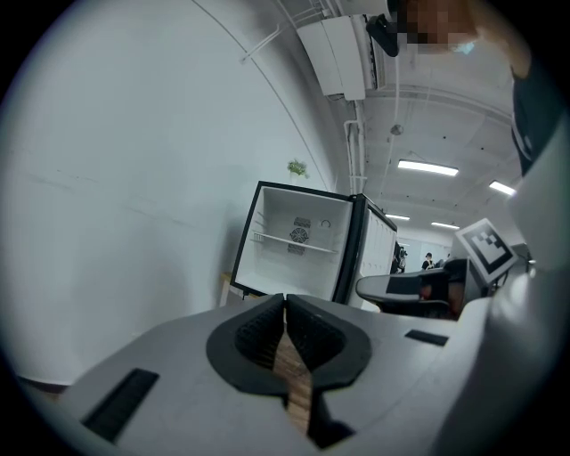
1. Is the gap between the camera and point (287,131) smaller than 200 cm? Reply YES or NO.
YES.
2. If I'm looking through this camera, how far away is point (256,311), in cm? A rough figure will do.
8 cm.
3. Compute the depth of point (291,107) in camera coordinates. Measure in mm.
1031 mm.
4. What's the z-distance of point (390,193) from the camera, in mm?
3658 mm.
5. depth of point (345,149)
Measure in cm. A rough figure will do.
258 cm.
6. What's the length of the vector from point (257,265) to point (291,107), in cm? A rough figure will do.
141 cm.
